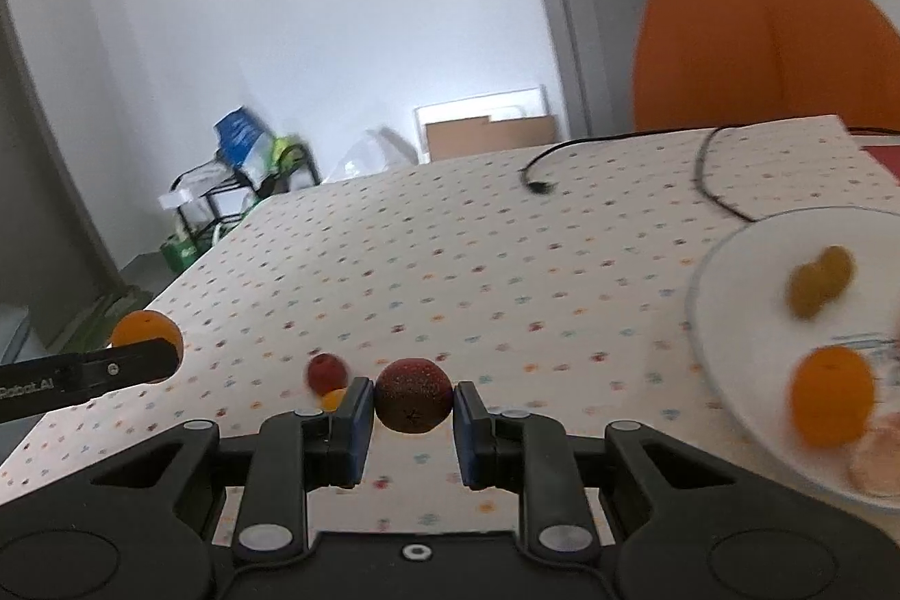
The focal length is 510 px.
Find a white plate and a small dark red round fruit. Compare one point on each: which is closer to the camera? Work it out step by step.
White plate: pixel (746, 336), depth ≈ 20.8 cm
Small dark red round fruit: pixel (411, 389), depth ≈ 13.2 cm
Depths: 13.2 < 20.8
Answer: small dark red round fruit
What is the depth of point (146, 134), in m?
2.17
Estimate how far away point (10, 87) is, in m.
1.85
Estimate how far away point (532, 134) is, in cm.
162.6
